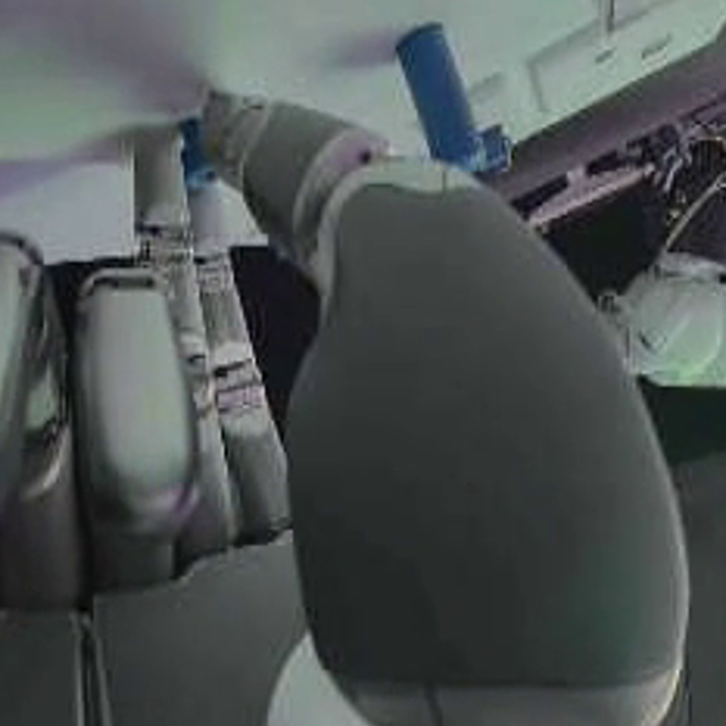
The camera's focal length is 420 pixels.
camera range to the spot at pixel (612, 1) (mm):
109
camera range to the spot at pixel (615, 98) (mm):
310
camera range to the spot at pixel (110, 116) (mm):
101
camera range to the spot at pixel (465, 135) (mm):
109
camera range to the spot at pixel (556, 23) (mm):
154
